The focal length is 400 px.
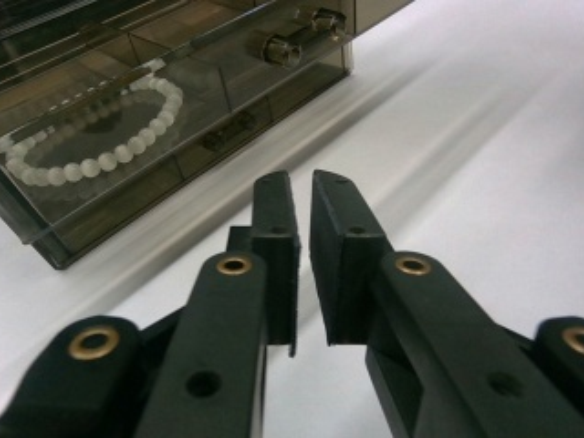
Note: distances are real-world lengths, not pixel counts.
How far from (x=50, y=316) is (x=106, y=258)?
3.7 cm

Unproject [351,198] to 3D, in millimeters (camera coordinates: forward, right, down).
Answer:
(96, 14, -5)

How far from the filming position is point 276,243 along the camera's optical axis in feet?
0.265

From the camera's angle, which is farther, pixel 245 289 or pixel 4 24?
pixel 4 24

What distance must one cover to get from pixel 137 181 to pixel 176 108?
43mm

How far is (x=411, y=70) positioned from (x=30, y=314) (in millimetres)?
280

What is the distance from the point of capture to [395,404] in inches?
2.88

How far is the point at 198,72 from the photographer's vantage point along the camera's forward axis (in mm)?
204

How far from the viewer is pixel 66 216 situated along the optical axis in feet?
0.593

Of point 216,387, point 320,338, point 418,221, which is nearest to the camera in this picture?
point 216,387

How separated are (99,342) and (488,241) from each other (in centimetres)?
15.7

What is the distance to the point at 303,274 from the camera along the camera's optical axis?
0.567ft

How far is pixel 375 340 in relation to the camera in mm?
84

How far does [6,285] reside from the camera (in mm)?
196

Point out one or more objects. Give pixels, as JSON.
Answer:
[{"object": "bracelet", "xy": [95, 166]}]

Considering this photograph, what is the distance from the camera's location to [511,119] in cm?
22.8

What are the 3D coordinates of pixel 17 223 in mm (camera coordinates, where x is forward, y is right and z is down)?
(166, -120, 2)

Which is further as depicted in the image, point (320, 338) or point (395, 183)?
point (395, 183)
